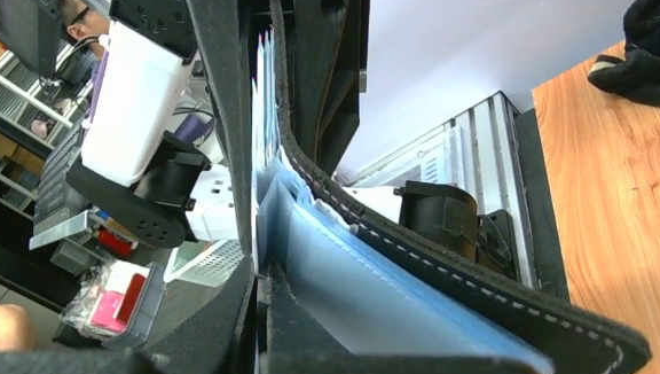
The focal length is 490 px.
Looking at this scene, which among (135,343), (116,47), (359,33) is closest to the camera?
(359,33)

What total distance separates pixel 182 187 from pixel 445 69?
404 mm

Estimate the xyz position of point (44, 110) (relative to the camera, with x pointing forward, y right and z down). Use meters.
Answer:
(3.913, -2.390, -0.641)

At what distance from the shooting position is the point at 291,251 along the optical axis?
121mm

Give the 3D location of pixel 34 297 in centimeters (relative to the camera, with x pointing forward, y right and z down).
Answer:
(369.2, -236.3, 88.4)

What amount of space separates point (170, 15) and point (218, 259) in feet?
2.20

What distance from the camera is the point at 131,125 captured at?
1.229ft

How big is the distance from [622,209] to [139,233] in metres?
0.45

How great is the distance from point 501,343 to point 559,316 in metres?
0.01

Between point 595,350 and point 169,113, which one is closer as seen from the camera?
point 595,350

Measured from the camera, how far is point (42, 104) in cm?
386.9

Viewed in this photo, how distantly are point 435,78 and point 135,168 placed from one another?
443 mm

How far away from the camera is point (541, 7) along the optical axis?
613 mm

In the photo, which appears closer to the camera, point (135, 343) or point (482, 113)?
point (482, 113)

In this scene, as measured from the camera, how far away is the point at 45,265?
12.950 ft

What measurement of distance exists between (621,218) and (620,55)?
21.0 centimetres

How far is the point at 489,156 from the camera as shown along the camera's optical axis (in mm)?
642

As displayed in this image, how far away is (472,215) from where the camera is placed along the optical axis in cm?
44.6

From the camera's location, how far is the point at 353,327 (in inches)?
4.39

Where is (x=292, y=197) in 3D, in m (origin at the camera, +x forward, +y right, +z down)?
(0.119, -0.009, 0.003)

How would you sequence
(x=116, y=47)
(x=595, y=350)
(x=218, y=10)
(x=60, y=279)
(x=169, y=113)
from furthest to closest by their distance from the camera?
(x=60, y=279) → (x=169, y=113) → (x=116, y=47) → (x=218, y=10) → (x=595, y=350)

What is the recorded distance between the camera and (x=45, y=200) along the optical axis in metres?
0.75
